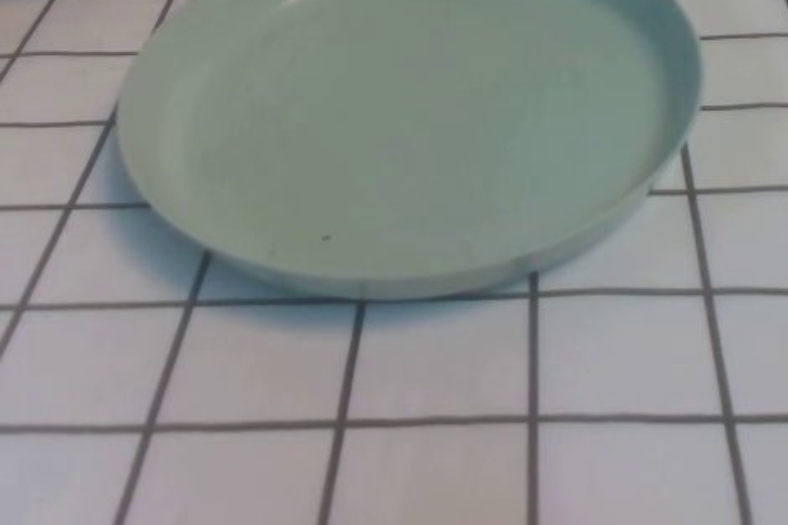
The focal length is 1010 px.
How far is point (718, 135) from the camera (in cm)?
33.9
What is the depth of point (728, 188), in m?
0.319
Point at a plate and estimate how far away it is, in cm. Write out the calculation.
Location: (399, 109)
Endpoints: (117, 121), (699, 97)
Apparent size = √((699 - 117)² + (121 - 97)²) = 582 px
Real size ≈ 18.7 cm
Depth = focal length × real size / apparent size = 1010 × 18.7 / 582 = 32.5 cm
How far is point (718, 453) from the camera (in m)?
0.248
